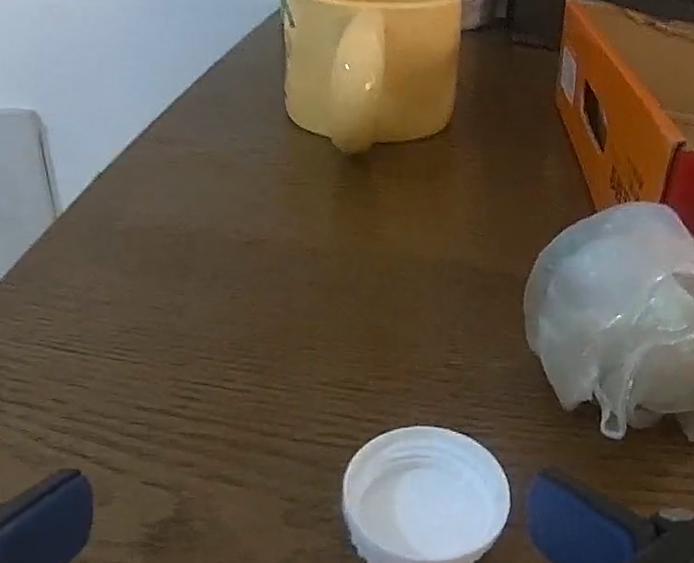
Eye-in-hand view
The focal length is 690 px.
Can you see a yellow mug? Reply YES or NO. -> YES
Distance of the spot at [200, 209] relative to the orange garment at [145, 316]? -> orange garment not found
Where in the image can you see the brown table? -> [226, 264]
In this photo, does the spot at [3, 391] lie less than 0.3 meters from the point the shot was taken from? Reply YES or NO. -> YES
